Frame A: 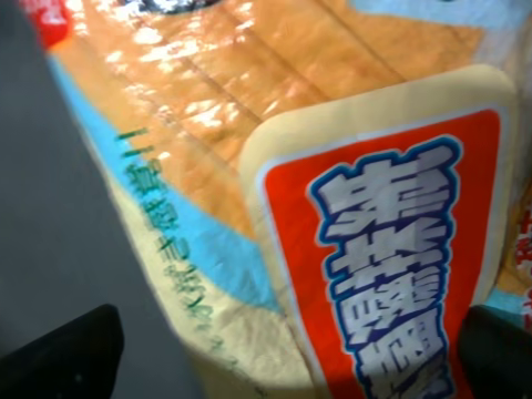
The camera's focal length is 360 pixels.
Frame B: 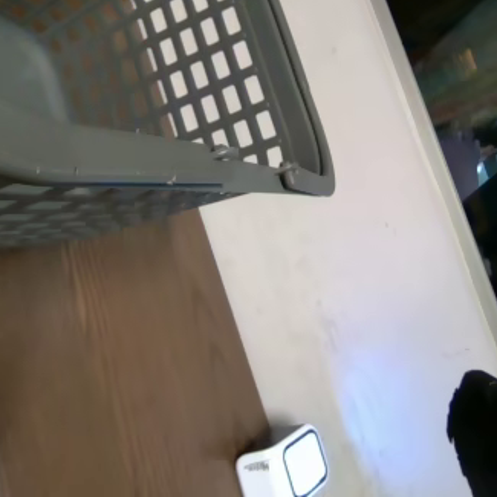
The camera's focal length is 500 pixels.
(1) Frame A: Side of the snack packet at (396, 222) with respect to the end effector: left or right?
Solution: My answer: right.
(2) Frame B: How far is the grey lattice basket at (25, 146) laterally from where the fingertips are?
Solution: Around 1.5 in to the left.
